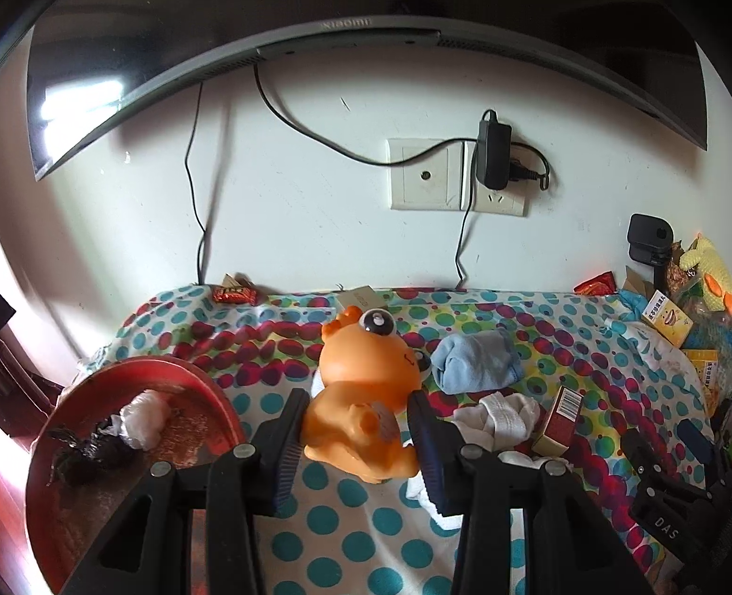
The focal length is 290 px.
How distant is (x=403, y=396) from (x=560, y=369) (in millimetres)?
267

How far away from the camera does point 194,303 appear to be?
0.37m

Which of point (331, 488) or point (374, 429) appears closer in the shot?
point (374, 429)

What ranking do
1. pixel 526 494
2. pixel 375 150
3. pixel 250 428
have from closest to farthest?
pixel 526 494 < pixel 250 428 < pixel 375 150

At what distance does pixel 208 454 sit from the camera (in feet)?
0.69

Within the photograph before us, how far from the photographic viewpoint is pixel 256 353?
0.32m

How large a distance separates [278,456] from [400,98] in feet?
1.09

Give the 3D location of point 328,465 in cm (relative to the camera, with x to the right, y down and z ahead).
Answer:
(-3.0, 13.6, 20.6)

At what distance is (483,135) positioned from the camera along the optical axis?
249 mm

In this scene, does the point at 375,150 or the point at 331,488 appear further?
the point at 375,150

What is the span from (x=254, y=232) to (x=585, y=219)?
0.47 metres

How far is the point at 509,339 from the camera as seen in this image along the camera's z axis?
0.28m

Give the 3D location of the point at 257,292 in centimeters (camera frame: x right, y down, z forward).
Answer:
(-16.4, -0.9, 42.0)

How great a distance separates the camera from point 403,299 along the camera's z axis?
15.13 inches

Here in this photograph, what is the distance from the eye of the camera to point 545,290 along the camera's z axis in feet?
1.29

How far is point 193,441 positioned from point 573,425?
0.35m

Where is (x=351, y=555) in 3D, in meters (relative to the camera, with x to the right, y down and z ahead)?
(-0.009, 0.181, 0.144)

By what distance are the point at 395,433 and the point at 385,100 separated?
31.5cm

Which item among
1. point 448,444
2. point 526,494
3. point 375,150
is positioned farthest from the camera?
point 375,150

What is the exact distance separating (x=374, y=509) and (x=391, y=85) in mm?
398

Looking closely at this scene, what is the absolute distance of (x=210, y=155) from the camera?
0.30m

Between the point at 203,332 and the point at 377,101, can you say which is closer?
the point at 377,101

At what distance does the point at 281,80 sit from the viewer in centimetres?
25.0
